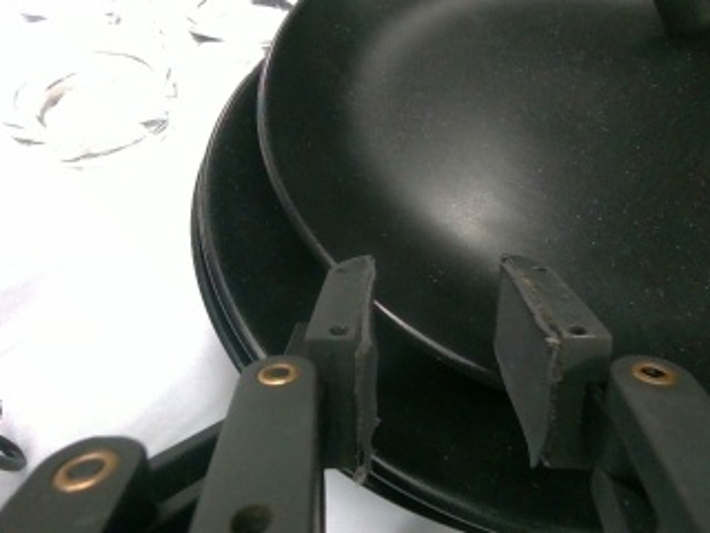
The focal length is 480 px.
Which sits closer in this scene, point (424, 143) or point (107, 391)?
point (107, 391)

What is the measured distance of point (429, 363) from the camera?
0.327 ft

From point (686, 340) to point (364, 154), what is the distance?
0.11 metres

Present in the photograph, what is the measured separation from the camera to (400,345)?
0.326 feet

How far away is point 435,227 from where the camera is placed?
146 millimetres

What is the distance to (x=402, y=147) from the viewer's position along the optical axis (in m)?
0.17

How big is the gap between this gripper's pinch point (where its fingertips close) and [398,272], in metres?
0.01

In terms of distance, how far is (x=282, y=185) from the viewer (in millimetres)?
127

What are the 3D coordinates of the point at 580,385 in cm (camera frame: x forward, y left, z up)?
(7.1, -3.4, -1.8)

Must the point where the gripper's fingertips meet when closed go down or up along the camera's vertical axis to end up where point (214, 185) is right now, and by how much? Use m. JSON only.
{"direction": "up", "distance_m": 0.029}

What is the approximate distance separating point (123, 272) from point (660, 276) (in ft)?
0.56

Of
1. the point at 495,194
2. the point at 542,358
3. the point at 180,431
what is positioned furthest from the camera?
the point at 495,194

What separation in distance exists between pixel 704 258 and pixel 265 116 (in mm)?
143

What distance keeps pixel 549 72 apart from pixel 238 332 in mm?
164

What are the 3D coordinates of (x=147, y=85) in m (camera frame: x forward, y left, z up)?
(0.219, 0.091, 0.080)

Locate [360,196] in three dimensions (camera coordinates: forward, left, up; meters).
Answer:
(0.148, -0.002, 0.021)

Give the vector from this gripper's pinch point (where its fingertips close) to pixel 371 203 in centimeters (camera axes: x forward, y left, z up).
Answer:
(3.5, 1.3, 2.7)

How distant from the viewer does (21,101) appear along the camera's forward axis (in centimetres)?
21.2

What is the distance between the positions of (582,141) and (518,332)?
0.398ft

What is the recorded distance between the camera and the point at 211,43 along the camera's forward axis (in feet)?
0.78

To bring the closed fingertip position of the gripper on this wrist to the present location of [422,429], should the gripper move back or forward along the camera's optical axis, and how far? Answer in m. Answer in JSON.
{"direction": "back", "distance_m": 0.022}

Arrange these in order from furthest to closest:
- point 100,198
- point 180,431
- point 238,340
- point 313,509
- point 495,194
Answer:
point 100,198 > point 495,194 > point 180,431 > point 238,340 > point 313,509

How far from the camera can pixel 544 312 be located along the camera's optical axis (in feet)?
0.25

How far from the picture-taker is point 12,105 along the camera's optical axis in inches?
8.31

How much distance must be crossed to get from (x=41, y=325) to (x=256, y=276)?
0.09 m

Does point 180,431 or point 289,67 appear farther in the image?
point 289,67
